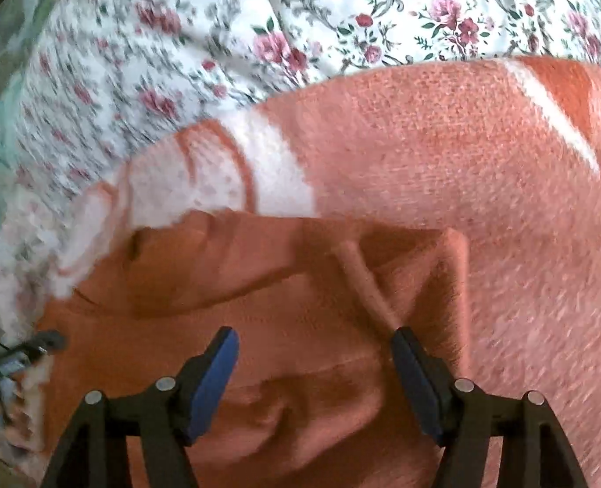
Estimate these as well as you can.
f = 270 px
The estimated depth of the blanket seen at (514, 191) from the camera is 0.118 m.
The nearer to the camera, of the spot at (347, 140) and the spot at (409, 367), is the spot at (409, 367).
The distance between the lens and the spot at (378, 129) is 0.169 m.
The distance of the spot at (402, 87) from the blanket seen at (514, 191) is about 0.102 m.
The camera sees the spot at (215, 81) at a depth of 0.210 m.
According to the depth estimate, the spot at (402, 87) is 0.158 m from the camera.
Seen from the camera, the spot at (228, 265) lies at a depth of 0.180 m.
